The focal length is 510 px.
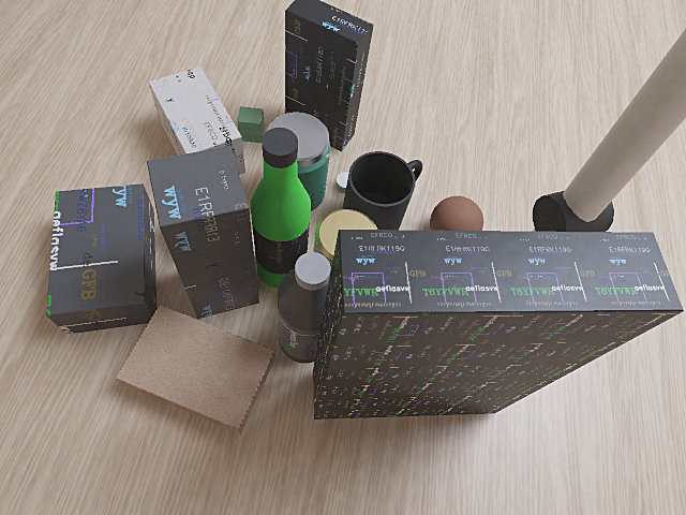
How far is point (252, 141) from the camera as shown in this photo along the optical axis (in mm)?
708

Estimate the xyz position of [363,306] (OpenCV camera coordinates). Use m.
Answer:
(0.011, 0.027, 0.278)

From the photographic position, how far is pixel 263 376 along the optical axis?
52.9 centimetres

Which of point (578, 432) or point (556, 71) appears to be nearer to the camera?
point (578, 432)

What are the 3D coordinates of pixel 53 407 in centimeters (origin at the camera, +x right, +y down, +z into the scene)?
(-29.9, 15.4, 52.2)

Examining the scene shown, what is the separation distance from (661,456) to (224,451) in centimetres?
47.8

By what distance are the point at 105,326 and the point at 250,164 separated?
27.8 cm

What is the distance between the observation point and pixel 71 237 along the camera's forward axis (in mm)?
550

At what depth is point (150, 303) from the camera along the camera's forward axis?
551mm

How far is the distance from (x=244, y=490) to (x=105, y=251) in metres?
0.29

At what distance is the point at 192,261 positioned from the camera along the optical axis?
1.526 feet

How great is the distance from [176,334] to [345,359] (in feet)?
0.85

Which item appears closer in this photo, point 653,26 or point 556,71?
point 556,71

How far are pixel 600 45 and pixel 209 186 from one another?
79.5 cm

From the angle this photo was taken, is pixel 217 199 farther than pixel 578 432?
No

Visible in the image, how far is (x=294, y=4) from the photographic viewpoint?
0.57 m

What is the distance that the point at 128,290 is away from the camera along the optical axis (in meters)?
0.53

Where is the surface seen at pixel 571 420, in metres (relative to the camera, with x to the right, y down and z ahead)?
(0.258, 0.183, 0.571)

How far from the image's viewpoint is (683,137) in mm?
802

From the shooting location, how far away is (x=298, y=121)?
588mm

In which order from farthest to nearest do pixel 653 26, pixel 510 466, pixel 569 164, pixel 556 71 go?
pixel 653 26, pixel 556 71, pixel 569 164, pixel 510 466

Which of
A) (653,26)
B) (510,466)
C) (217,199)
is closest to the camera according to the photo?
(217,199)

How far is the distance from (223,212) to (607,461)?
486mm
